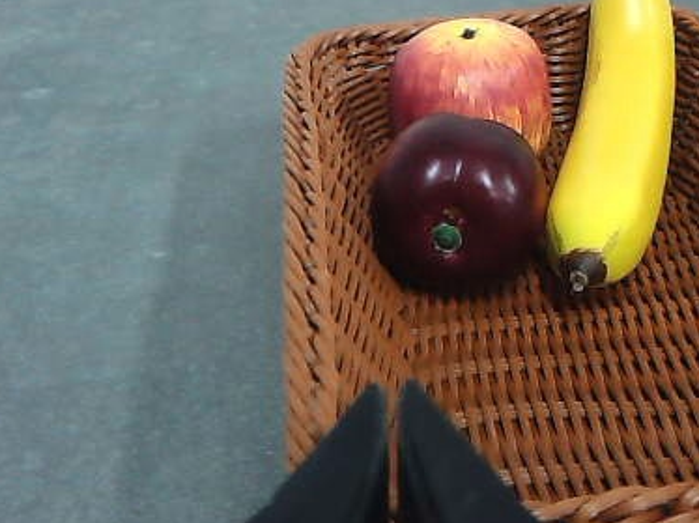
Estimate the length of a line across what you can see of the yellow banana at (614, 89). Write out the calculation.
Actual size: about 3.6 cm
Opposite edges: (584, 84), (671, 99)
Size in the image = sqrt((671 - 584)^2 + (99 - 84)^2) = 88 px
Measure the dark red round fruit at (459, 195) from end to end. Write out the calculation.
Actual size: about 6.3 cm
Opposite edges: (444, 289), (472, 118)
Size in the image = sqrt((472 - 444)^2 + (289 - 118)^2) = 173 px
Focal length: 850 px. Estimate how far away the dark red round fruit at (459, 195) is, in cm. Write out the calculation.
Depth = focal length * actual size / size in the image = 850 * 6.3 / 173 = 31.0 cm
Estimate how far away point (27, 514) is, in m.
0.256
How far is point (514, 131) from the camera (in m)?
0.312
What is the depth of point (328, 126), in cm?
34.7
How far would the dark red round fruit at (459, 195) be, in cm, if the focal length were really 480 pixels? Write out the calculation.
Depth = focal length * actual size / size in the image = 480 * 6.3 / 173 = 17.5 cm
